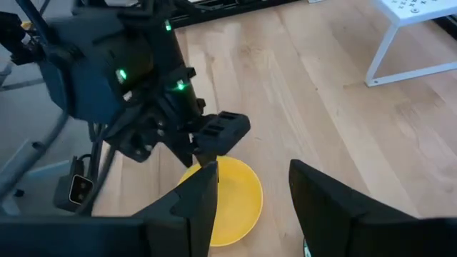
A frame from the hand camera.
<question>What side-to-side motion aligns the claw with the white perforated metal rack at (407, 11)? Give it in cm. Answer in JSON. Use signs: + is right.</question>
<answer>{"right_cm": 23.5}</answer>
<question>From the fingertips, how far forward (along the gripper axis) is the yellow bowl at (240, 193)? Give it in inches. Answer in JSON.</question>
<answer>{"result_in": 7.0}</answer>
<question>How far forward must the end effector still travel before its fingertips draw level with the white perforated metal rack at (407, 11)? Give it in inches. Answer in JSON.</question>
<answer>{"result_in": 10.2}</answer>
